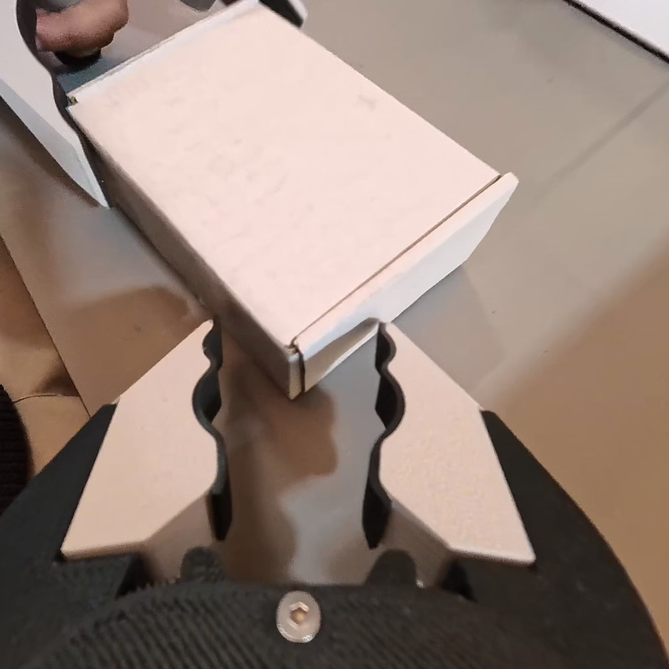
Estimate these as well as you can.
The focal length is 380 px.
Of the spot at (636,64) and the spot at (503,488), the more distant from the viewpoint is the spot at (636,64).
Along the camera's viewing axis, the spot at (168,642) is 0.043 meters out.
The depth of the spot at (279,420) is 0.162 meters.
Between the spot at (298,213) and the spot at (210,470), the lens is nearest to the spot at (210,470).
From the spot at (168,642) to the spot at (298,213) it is 0.125 meters.
